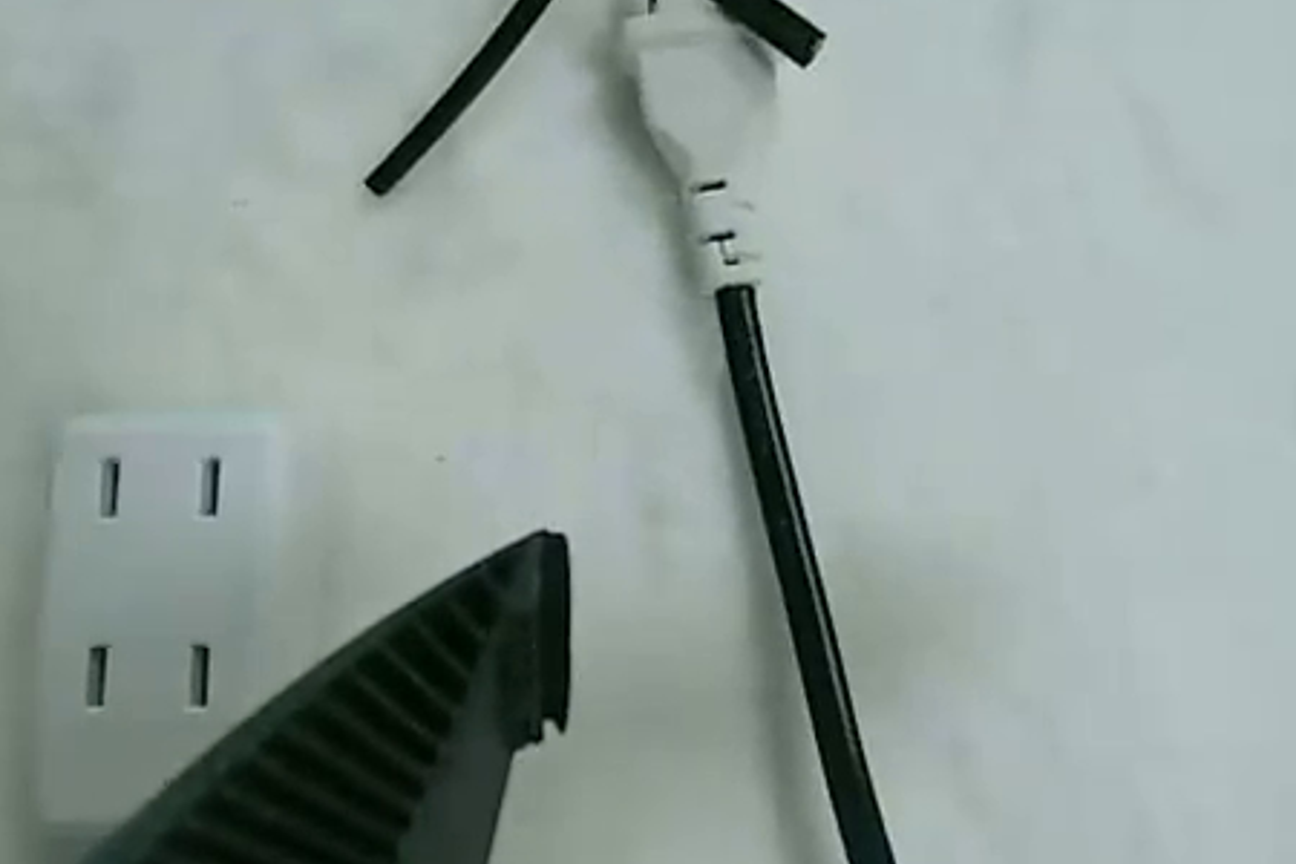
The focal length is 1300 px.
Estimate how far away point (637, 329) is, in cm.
17.9
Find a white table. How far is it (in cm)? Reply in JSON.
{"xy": [1205, 159], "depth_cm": 18.2}
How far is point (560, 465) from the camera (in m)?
0.175
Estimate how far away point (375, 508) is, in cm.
17.5
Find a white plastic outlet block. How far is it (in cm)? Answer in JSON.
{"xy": [162, 606], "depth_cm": 15.0}
